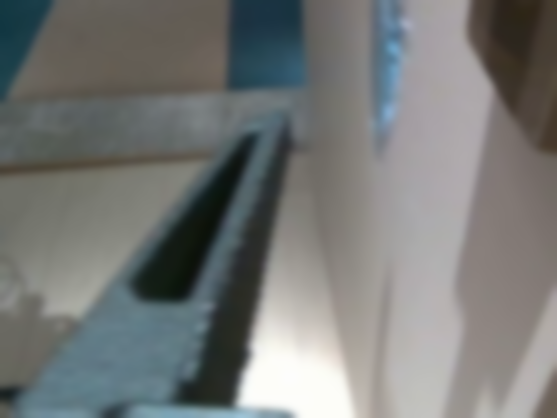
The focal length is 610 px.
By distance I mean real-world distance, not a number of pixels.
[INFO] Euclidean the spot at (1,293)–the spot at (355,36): 3.1 feet
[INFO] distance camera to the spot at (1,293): 4.1 feet
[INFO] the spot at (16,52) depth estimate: 5.9 feet
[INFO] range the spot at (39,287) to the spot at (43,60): 2.5 feet
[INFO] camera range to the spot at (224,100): 5.1 feet
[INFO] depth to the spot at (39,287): 4.1 feet
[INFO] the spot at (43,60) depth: 5.8 feet
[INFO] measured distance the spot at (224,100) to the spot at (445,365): 4.2 feet
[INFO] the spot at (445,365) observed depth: 1.2 feet
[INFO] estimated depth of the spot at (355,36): 1.8 feet
